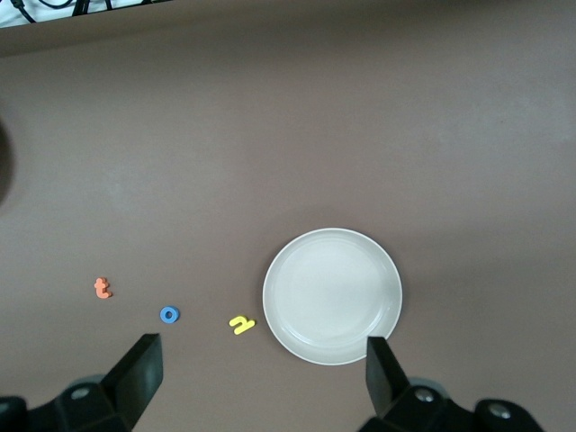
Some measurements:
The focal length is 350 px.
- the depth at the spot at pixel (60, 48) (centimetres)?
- approximately 50.4 cm
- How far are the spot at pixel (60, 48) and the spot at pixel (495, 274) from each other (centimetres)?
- approximately 72.1 cm
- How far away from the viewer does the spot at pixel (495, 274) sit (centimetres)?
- approximately 51.3 cm
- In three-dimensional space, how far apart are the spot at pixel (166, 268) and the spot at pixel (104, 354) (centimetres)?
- approximately 16.4 cm
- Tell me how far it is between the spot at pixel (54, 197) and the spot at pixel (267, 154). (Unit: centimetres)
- approximately 32.4 cm
